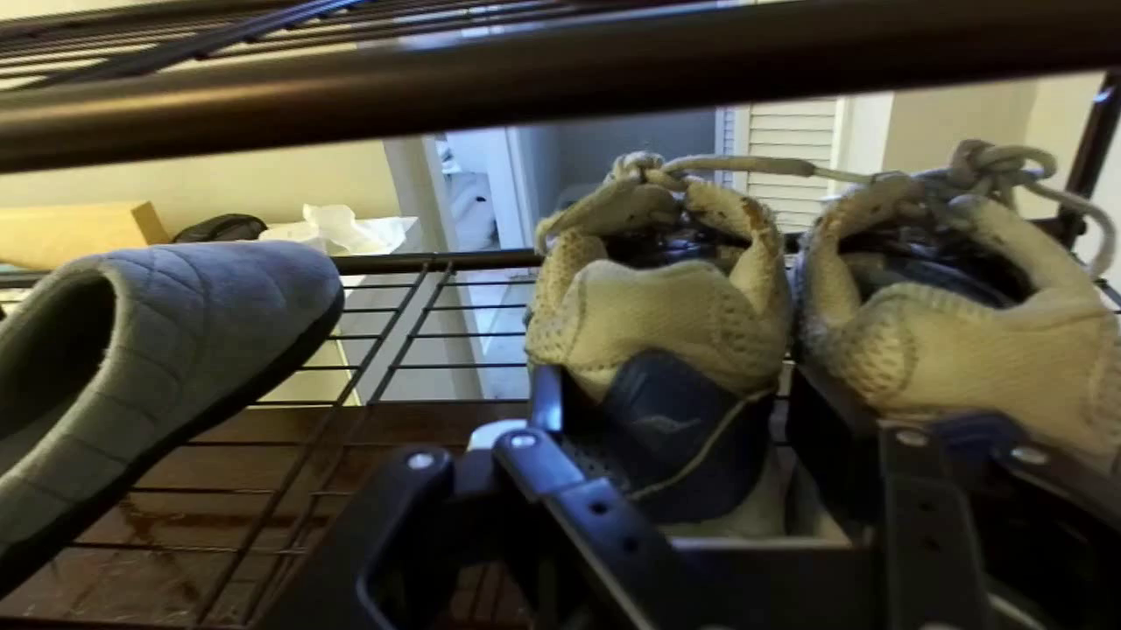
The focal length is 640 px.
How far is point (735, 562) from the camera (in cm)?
9.2
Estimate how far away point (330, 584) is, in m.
0.086
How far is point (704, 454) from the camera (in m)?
0.144
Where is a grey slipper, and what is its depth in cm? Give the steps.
Location: (158, 333)
Edges: (48, 276), (178, 444)
Apparent size = sqrt((178 - 48)^2 + (444 - 276)^2) = 212 px
Actual size ≈ 9.1 cm
Depth = focal length * actual size / apparent size = 640 * 9.1 / 212 = 27.5 cm
